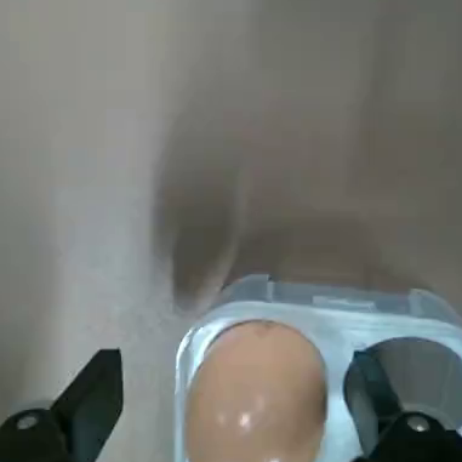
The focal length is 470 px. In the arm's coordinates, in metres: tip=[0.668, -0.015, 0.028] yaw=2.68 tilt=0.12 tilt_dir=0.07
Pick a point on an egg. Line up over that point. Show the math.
Egg: pixel (251, 412)
Where the gripper would land: (239, 365)
Error right in the image: about 0.009 m
Error up in the image: about 0.003 m
Image right, in the arm's axes = (cos(yaw), sin(yaw)) = (cos(2.68), sin(2.68)) = (-0.895, 0.445)
Image up, in the arm's axes = (-sin(yaw), cos(yaw)) = (-0.445, -0.895)
Move = error right * image right + error up * image up = 0.009 * (-0.895, 0.445) + 0.003 * (-0.445, -0.895) = (-0.009, 0.001) m
Goal = tip + move = (0.668, -0.015) + (-0.009, 0.001) = (0.659, -0.014) m
Length of the move = sqrt((-0.009)^2 + 0.001^2) = 0.009 m
Lined up before the move (within 0.02 m)? 0.009 < 0.02, so yes
